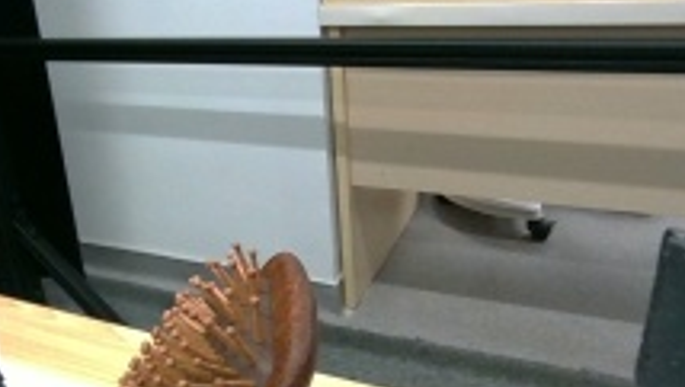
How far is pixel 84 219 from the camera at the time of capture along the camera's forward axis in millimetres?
1827

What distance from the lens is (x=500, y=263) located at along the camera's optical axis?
1.86 metres

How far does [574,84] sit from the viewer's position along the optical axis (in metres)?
1.32

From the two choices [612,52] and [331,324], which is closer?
[612,52]

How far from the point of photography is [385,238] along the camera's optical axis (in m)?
1.88

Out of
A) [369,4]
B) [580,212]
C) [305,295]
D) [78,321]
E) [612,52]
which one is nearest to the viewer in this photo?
[305,295]

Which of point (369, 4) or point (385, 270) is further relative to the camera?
point (385, 270)

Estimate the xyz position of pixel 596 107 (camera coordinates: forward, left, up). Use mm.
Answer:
(1321, -450, 154)

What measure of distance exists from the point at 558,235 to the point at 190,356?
6.219ft

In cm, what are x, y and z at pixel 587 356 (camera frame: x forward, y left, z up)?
(151.9, -50.4, -34.2)

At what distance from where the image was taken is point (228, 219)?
1.66 m

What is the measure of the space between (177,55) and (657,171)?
88.3cm

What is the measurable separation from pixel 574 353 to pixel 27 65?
1.28 meters

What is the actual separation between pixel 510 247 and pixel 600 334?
40.5 centimetres

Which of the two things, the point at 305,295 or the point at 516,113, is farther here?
the point at 516,113

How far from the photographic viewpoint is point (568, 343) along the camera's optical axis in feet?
5.11

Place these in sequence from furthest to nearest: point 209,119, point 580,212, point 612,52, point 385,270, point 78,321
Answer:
point 580,212 → point 385,270 → point 209,119 → point 612,52 → point 78,321

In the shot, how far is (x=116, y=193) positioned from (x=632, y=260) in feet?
4.36

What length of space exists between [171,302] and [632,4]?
3.934 ft

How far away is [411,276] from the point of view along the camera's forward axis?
1.83m

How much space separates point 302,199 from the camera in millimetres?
1567

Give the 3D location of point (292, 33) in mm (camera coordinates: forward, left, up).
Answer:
(1402, 103, 320)

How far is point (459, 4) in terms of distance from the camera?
1.23 metres
